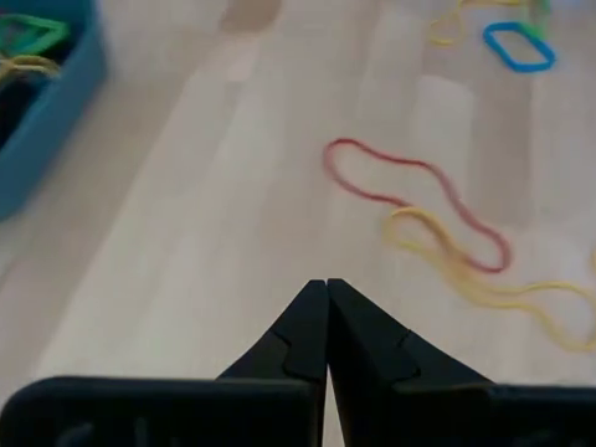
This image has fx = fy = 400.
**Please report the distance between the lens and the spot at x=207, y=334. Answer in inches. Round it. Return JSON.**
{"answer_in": 10}

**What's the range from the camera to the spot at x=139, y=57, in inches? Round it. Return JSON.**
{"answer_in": 13}

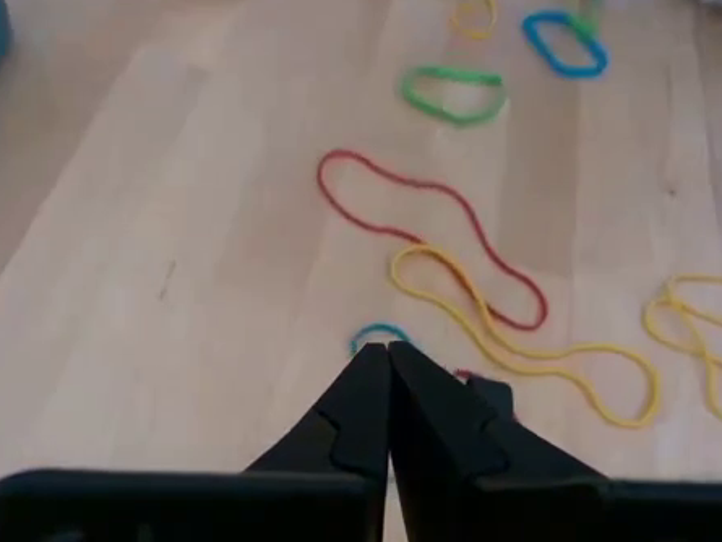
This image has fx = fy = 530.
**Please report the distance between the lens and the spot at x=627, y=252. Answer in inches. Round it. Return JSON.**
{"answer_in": 13}

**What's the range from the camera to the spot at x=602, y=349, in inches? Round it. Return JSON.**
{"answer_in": 11}

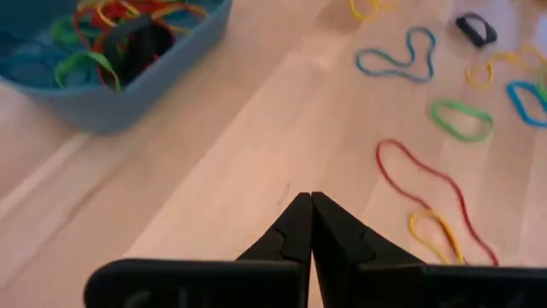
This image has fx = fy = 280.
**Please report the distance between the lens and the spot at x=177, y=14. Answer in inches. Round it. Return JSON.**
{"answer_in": 11}

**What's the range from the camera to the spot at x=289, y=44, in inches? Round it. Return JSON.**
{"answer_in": 12}

